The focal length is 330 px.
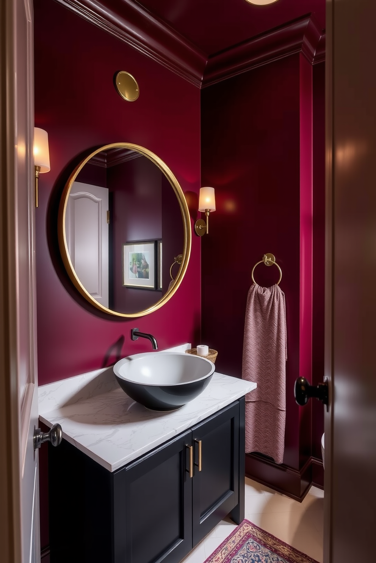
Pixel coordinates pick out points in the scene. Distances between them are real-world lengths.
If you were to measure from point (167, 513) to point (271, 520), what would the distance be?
0.76 meters

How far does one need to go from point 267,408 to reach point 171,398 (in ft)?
3.11

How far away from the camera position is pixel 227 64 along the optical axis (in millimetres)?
2094

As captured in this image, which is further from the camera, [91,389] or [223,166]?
[223,166]

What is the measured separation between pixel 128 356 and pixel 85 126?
1.15 metres

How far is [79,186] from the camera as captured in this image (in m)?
1.53

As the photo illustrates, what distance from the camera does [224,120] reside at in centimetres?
218

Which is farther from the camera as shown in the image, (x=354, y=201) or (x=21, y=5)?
(x=21, y=5)

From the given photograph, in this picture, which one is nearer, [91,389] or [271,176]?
[91,389]

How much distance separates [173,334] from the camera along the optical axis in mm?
2074

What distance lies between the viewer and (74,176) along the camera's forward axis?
149cm

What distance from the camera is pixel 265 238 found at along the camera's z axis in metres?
2.04

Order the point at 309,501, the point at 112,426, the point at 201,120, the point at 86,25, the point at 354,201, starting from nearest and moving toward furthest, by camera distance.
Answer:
the point at 354,201, the point at 112,426, the point at 86,25, the point at 309,501, the point at 201,120

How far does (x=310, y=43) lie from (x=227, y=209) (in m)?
1.02

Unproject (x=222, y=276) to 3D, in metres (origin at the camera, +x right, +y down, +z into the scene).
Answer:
(0.23, -0.03, 2.23)

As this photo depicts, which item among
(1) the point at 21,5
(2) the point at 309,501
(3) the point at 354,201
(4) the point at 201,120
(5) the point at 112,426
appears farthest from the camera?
(4) the point at 201,120

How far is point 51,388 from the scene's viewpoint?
1434 mm

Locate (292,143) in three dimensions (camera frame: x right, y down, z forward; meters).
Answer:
(0.60, -0.79, 1.91)

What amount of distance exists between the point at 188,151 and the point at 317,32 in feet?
3.10

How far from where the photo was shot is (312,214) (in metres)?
2.05

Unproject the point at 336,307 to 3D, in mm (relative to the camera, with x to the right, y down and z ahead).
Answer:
(306, 54, 690)

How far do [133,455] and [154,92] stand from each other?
1854 mm

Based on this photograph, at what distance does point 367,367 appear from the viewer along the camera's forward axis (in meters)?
0.45
